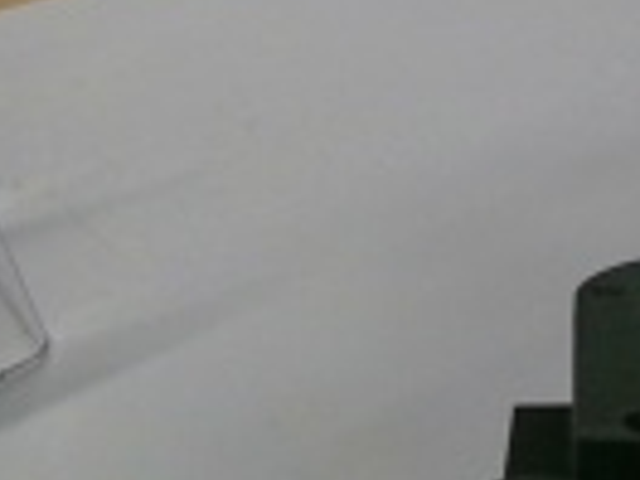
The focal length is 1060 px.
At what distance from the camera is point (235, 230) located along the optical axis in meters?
0.313

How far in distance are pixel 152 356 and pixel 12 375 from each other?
33mm

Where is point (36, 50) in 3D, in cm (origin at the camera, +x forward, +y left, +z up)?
(39.2, 9.1, 6.3)

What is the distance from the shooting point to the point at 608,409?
0.074m

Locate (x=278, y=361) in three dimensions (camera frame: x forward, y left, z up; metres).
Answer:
(0.274, 0.009, -0.031)

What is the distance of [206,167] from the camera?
33.6 cm

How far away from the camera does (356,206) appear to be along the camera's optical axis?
1.032 ft

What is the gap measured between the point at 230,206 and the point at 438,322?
0.252ft

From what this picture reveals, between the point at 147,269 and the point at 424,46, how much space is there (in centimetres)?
13.0

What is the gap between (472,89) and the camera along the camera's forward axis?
35.2 centimetres

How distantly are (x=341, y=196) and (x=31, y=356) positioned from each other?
0.093m

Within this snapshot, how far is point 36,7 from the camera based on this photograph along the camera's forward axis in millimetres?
414

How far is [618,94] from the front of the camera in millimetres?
342

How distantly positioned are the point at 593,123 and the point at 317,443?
145 millimetres

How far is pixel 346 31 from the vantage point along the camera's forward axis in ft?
1.261

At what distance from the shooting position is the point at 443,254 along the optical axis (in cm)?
29.5

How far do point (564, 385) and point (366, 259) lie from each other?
0.068 meters

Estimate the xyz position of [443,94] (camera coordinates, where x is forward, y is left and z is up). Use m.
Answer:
(0.352, -0.041, 0.048)
